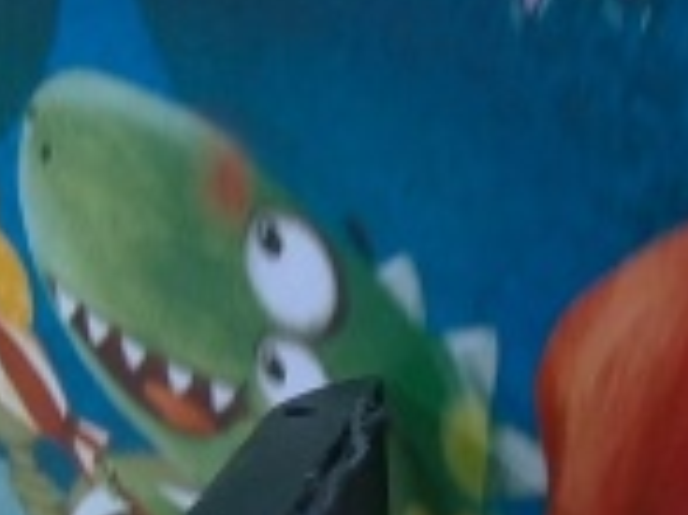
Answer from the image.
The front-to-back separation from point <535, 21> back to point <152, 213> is 0.039 m.
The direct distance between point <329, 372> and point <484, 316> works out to 0.021 m.
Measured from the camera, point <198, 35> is 0.098 m away.
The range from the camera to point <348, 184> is 0.091 m.
